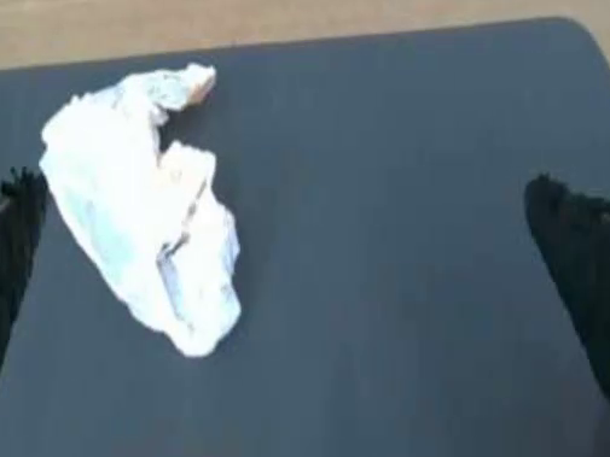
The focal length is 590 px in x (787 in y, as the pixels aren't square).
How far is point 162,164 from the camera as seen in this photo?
0.223 metres

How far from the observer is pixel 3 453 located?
0.183m

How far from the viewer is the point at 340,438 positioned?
0.662 ft

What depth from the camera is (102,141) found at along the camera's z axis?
0.726 ft

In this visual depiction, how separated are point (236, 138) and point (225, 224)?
0.046m

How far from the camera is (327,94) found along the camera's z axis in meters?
0.269

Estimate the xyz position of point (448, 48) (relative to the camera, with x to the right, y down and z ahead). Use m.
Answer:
(0.069, -0.066, 0.293)

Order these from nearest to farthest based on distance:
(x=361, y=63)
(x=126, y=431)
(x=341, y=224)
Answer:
(x=126, y=431), (x=341, y=224), (x=361, y=63)

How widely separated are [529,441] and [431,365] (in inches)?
1.42

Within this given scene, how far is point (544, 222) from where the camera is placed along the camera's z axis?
121mm

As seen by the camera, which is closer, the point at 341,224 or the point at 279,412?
the point at 279,412

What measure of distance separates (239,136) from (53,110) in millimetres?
82

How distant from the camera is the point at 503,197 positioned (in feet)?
0.841

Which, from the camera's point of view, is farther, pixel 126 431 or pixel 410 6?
pixel 410 6

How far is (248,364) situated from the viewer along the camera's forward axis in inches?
8.19

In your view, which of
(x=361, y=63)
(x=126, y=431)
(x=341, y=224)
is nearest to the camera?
(x=126, y=431)

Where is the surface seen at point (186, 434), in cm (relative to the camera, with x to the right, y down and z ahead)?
(-3.9, 5.1, 19.5)

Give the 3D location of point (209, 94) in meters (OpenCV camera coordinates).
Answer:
(-0.043, -0.045, 0.259)

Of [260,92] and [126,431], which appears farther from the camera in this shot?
[260,92]

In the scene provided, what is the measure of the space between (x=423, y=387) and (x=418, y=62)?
0.125m

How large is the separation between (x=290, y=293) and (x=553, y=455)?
98mm

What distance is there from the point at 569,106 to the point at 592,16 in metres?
0.066

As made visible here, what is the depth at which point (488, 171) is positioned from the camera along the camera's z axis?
10.29 inches
